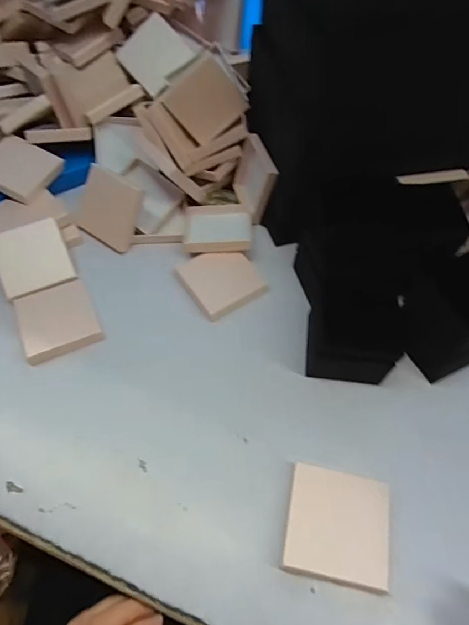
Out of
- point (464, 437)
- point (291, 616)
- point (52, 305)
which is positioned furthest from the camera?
point (52, 305)

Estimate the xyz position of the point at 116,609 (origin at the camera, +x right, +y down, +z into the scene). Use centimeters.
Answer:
(-8.7, 21.9, 31.7)

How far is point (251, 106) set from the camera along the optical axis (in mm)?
513

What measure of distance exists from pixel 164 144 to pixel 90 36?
0.198 metres

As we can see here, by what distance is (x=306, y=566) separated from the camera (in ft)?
1.049

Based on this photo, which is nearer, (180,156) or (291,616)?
(291,616)

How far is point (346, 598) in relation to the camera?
321mm

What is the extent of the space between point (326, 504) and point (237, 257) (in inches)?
10.42

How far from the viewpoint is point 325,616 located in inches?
12.39

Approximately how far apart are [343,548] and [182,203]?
0.400 m

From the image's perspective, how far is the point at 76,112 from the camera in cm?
54.0

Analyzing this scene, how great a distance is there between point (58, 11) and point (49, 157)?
0.591ft

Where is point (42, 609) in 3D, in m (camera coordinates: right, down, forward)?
(-0.224, 0.346, 0.500)

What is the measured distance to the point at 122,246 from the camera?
0.495 meters

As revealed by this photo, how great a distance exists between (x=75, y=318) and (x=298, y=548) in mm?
297

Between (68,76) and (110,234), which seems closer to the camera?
(110,234)

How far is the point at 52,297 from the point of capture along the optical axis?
1.492 feet

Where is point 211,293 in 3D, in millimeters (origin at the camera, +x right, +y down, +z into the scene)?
(-24, -20, 454)

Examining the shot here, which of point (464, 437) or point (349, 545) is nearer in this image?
point (349, 545)

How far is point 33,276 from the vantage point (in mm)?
457

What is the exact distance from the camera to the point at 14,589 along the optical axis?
0.515 meters

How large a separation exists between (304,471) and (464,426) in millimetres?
171

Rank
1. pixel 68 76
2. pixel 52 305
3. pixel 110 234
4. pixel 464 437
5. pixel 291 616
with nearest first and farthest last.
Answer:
pixel 291 616
pixel 464 437
pixel 52 305
pixel 110 234
pixel 68 76
